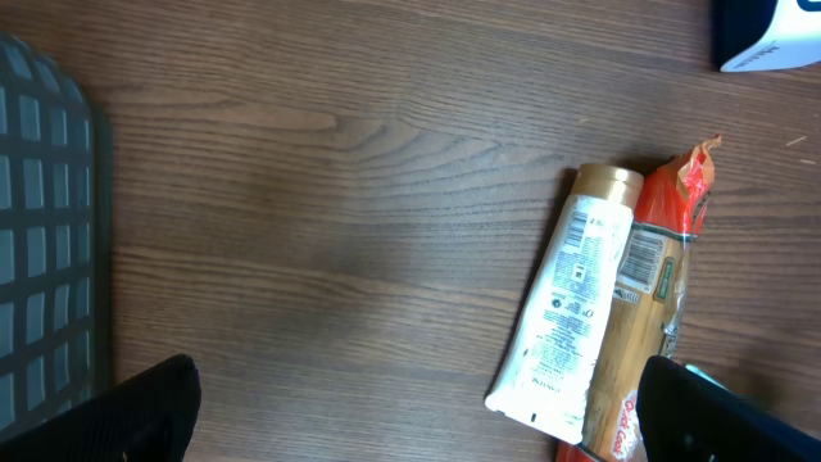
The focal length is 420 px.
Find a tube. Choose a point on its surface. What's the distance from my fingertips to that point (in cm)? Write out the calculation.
Where the fingertips would meet: at (408, 380), depth ~ 9.5 cm
Tube: at (536, 395), depth ~ 32.9 cm
Forward = object depth - fingertip depth = 32.9 - 9.5 = 23.4 cm
Right of the fingertips ~ 9.9 cm
Down from the fingertips ~ 9.6 cm
Straight-line distance = sqrt(forward**2 + right**2 + down**2) = sqrt(23.4**2 + 9.9**2 + 9.6**2) = 27.2 cm
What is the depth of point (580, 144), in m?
0.343
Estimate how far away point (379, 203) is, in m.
0.332
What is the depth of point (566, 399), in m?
0.320
